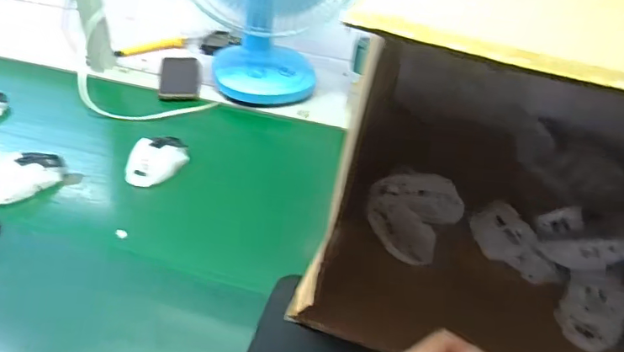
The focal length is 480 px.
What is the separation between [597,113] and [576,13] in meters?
0.318

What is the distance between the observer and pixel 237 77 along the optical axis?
2.976ft

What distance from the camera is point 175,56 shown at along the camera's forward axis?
104.4cm

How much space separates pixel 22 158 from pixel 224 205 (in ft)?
1.070

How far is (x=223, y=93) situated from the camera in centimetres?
90.0

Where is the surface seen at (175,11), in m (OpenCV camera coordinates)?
(-0.340, -0.409, 1.188)

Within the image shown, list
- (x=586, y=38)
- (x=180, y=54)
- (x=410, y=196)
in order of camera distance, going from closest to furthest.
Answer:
(x=586, y=38), (x=410, y=196), (x=180, y=54)

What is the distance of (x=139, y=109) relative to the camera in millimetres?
883

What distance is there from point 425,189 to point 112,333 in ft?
1.432

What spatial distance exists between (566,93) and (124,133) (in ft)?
2.526

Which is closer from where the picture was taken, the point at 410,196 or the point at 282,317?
the point at 282,317

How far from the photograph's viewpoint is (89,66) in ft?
3.112

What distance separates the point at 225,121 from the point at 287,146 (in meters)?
0.121

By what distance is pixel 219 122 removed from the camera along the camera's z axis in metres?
0.870

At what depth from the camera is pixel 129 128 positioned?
0.865 meters

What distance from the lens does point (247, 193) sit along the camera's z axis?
2.856ft

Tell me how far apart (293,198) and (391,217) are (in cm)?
24.5

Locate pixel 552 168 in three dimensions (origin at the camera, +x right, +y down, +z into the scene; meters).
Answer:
(0.384, -0.011, 0.768)

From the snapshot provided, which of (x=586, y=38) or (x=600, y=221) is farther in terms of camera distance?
(x=600, y=221)

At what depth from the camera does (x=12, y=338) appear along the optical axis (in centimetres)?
51.2

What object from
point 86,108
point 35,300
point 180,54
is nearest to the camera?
point 35,300

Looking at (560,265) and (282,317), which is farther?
(560,265)

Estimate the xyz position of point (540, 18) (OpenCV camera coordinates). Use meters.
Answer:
(0.259, -0.178, 0.545)
